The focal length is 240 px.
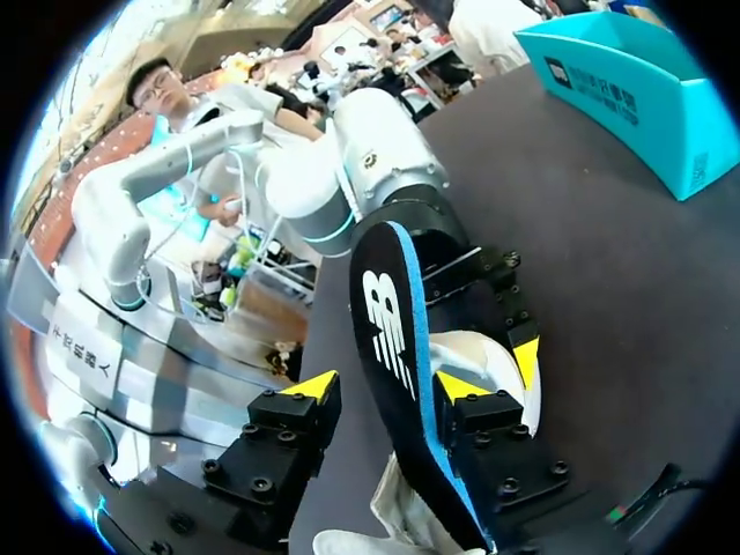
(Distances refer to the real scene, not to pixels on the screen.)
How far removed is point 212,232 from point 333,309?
1.838 metres

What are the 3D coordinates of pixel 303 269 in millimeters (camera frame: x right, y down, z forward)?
(-714, -126, 2020)

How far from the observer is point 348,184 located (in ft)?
0.809

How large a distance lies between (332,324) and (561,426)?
38.6cm

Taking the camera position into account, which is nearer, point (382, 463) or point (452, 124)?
point (382, 463)

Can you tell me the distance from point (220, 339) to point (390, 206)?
7.969 ft

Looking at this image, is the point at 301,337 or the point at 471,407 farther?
the point at 301,337

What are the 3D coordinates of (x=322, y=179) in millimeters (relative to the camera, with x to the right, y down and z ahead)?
(-76, -124, 262)

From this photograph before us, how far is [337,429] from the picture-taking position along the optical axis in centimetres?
30.6

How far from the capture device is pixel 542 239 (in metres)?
0.221

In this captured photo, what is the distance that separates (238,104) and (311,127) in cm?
30.3

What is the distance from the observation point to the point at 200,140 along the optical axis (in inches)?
12.54

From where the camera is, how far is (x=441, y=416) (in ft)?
0.293

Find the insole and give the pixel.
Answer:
(387,325)

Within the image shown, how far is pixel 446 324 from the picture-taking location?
0.873ft

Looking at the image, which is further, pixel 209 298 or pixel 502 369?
pixel 209 298

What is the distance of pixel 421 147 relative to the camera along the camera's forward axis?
0.210 meters

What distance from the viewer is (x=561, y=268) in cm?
19.4
